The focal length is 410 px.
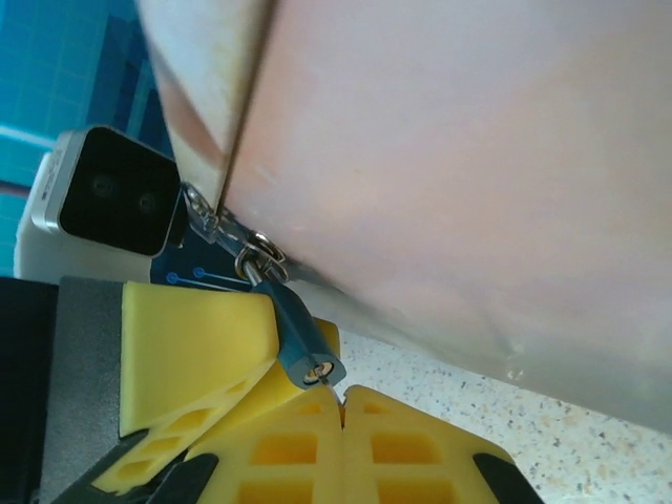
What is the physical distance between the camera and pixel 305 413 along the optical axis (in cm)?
7.8

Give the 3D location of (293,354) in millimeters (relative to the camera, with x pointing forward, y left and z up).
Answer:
(95, 10, -23)

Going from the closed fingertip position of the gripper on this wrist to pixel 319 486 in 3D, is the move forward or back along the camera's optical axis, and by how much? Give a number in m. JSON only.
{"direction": "back", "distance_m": 0.036}

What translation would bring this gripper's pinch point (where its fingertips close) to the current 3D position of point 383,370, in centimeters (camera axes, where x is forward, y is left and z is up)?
(20.3, -3.2, -4.8)

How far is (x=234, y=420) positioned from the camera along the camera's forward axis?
11.3 centimetres

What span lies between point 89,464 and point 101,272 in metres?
0.084

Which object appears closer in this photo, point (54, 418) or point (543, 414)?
point (54, 418)

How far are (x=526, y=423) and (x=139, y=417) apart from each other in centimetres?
16.7

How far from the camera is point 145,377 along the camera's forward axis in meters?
0.089

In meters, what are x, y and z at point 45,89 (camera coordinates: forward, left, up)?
(0.558, 0.400, 0.228)

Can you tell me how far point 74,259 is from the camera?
0.483 ft

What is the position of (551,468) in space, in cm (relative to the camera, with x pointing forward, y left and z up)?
(17.0, -9.0, -8.9)

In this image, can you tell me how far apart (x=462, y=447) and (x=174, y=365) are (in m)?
0.062

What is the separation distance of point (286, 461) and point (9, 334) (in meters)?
0.089

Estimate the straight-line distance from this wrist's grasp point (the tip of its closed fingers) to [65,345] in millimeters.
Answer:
71

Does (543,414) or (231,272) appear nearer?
(543,414)

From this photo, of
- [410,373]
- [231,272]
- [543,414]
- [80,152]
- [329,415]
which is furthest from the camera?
[231,272]

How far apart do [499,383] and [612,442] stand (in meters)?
0.057

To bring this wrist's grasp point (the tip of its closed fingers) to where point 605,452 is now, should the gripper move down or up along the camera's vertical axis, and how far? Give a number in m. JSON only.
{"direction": "down", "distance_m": 0.039}

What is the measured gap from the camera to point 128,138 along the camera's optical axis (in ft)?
0.501

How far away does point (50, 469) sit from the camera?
0.093m

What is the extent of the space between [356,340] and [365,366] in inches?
1.12

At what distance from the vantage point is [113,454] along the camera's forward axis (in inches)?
3.46

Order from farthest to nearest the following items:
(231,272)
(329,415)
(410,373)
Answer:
(231,272)
(410,373)
(329,415)

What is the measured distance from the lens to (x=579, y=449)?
0.532 ft

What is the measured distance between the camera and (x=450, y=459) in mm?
62

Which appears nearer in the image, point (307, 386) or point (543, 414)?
point (307, 386)
